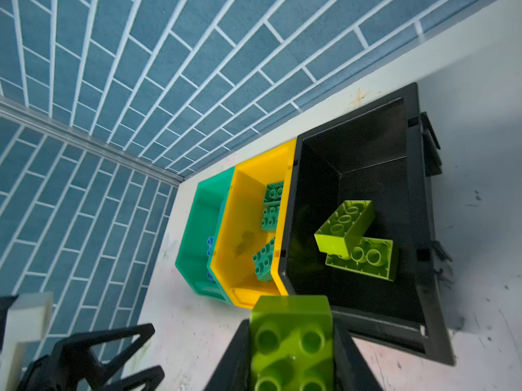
Would you be wrong to say the black bin at [369, 155] is in neither the centre nor the left of the picture?
No

A puck slides from the black bin at [369, 155] horizontally toward the right border of the image. Will it go over the image's central vertical line?
No

